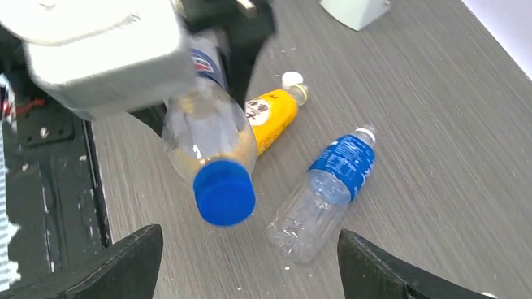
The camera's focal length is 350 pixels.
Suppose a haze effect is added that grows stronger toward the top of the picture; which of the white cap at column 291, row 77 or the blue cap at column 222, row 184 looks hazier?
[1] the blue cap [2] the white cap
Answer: 2
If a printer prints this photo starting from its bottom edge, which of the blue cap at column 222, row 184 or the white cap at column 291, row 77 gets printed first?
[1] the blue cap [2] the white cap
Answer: 1
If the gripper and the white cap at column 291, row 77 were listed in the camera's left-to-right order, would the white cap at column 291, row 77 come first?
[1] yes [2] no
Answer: 2
